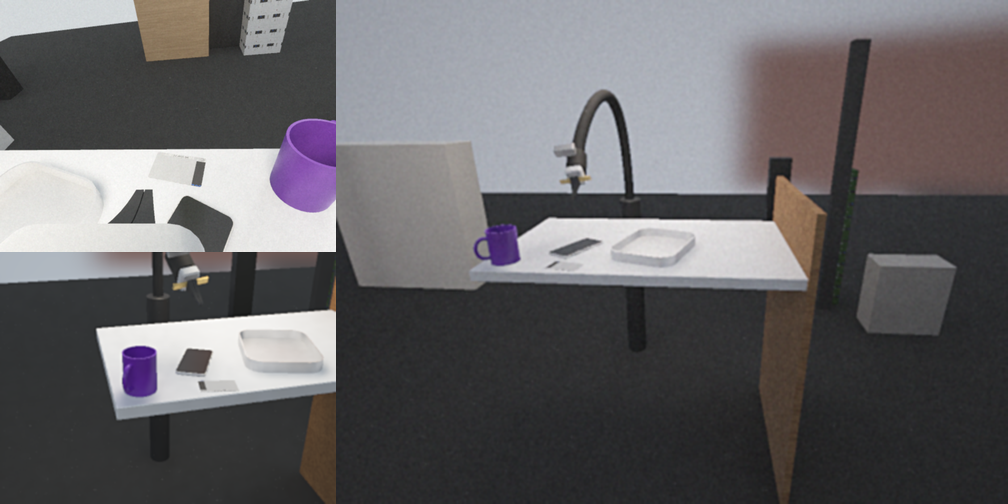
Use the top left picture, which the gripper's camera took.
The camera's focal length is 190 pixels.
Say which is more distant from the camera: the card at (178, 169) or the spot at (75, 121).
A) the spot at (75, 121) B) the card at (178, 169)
A) the spot at (75, 121)
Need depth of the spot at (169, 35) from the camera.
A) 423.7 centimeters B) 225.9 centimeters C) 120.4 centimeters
B) 225.9 centimeters
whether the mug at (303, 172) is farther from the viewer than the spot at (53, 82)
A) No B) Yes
A) No
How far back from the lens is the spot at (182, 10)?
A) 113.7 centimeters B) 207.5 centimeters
B) 207.5 centimeters
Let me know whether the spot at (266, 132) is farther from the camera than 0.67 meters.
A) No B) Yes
B) Yes
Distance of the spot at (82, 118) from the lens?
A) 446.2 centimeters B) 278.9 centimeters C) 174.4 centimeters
C) 174.4 centimeters
